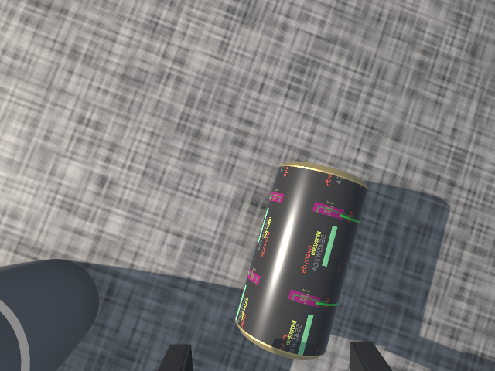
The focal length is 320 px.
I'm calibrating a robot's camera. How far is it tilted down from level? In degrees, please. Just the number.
85
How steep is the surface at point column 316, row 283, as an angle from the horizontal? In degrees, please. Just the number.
10
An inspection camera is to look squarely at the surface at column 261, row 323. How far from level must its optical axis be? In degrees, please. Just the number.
54
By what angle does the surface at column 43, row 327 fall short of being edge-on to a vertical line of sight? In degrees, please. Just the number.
1
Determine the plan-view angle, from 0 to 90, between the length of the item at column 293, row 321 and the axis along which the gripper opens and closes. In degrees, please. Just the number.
73
